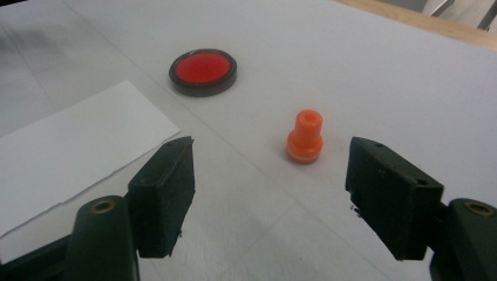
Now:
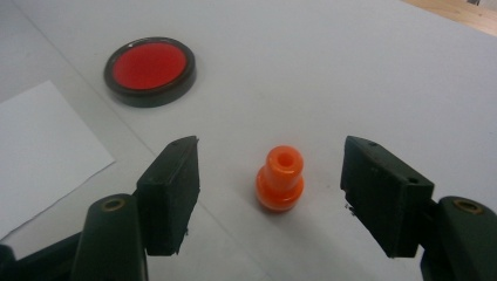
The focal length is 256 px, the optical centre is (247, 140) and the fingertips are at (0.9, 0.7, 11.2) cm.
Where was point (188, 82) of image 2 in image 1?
[231, 80]
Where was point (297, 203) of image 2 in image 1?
[317, 157]
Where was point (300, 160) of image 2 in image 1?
[320, 118]
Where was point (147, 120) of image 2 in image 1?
[202, 105]
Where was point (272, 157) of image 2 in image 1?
[300, 115]
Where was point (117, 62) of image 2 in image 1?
[179, 65]
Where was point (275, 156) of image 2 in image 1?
[302, 115]
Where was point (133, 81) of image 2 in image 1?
[191, 77]
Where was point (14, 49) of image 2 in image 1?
[99, 60]
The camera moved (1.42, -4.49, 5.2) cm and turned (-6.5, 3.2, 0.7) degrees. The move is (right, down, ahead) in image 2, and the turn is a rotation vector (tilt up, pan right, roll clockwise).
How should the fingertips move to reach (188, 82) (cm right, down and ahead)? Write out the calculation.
In image 1: (231, 80)
Lens distortion: small
With the camera's turn undone = (231, 80) rotated by (6.5, -3.2, -0.7) degrees = (215, 48)
Disparity in y = 48 - 82 = -34 px
Pixels from centre = 48 - 140 = -92 px
Depth = (focal length * move down - pixels from centre * move ahead) / disparity = (256 * (-4.49) - (-92) * 5.2) / (-34) = (-1149.44 - (-478.4)) / (-34) = -671.04 / (-34) = 19.7 cm
Right of the camera = (x - centre x) * depth / focal length = (188 - 247) * 19.7 / 256 = -4.5 cm
Down from the camera = (y - centre y) * depth / focal length = (82 - 140) * 19.7 / 256 = -4.5 cm
From the fingertips = (right, down, depth) - fingertips = (-4.5, -4.5, 19.7) - (0.9, 0.7, 11.2) = (-5.4, -5.2, 8.5) cm
Between the fingers? no
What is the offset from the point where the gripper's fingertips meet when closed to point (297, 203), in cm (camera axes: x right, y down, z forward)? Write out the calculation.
In image 1: (317, 157)
Lens distortion: small
With the camera's turn undone = (317, 157) rotated by (6.5, -3.2, -0.7) degrees = (302, 127)
Disparity in y = 127 - 203 = -76 px
Pixels from centre = 127 - 140 = -13 px
Depth = (focal length * move down - pixels from centre * move ahead) / disparity = (256 * (-4.49) - (-13) * 5.2) / (-76) = (-1149.44 - (-67.6)) / (-76) = -1081.84 / (-76) = 14.2 cm
Right of the camera = (x - centre x) * depth / focal length = (297 - 247) * 14.2 / 256 = 2.8 cm
Down from the camera = (y - centre y) * depth / focal length = (203 - 140) * 14.2 / 256 = 3.5 cm
From the fingertips = (right, down, depth) - fingertips = (2.8, 3.5, 14.2) - (0.9, 0.7, 11.2) = (1.9, 2.8, 3.0) cm
Between the fingers? no
